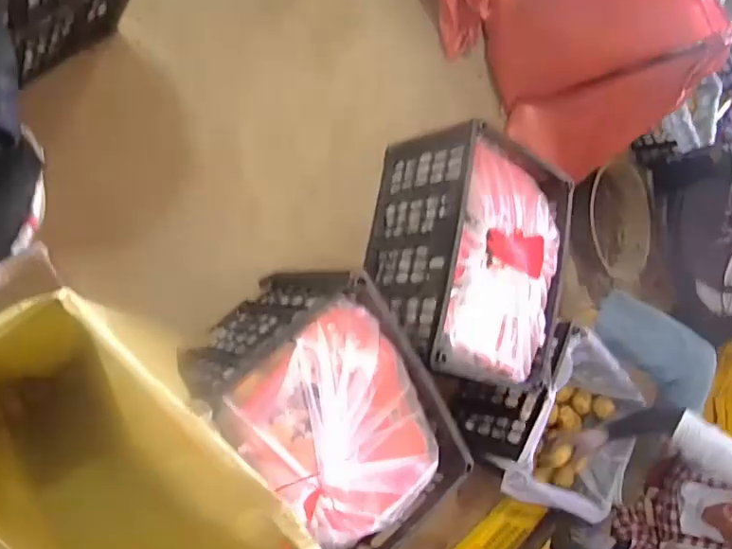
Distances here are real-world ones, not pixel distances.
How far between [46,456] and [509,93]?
1440 millimetres

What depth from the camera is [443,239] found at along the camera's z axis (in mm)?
1132

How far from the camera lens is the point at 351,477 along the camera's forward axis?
38.38 inches

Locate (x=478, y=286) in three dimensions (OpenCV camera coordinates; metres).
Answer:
(0.226, 0.023, 1.153)

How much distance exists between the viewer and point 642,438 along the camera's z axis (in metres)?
1.543

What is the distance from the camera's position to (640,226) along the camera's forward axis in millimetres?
1829

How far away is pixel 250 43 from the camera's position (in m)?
1.160

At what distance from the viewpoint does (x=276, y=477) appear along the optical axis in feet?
2.959

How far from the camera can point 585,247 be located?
179.0 cm

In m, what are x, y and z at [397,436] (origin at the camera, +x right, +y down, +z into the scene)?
(0.066, 0.285, 1.020)

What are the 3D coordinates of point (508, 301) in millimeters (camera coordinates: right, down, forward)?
(302, 54, 1195)

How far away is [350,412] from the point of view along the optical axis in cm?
95.9

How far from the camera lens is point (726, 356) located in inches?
91.95
